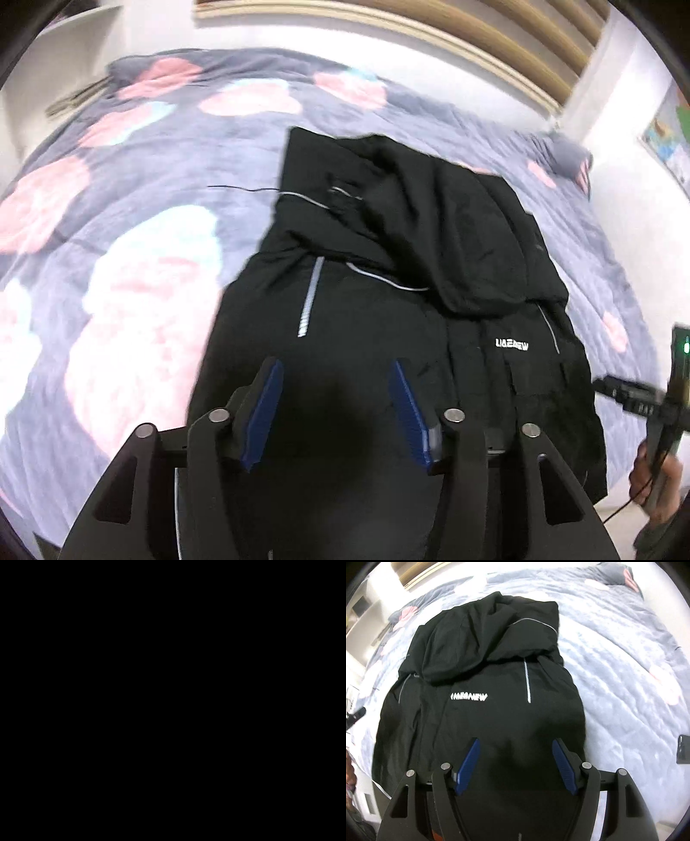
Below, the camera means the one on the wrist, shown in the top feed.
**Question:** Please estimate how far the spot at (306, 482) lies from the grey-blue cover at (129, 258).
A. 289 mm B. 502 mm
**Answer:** A. 289 mm

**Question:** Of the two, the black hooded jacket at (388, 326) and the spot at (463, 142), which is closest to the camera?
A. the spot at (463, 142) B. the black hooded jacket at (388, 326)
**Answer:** B. the black hooded jacket at (388, 326)

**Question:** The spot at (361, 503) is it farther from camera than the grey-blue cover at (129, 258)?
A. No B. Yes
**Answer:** A. No

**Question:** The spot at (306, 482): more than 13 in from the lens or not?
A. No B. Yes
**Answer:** A. No

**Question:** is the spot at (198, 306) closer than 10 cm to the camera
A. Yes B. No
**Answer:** B. No

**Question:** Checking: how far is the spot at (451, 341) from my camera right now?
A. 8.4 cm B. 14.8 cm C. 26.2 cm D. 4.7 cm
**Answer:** C. 26.2 cm

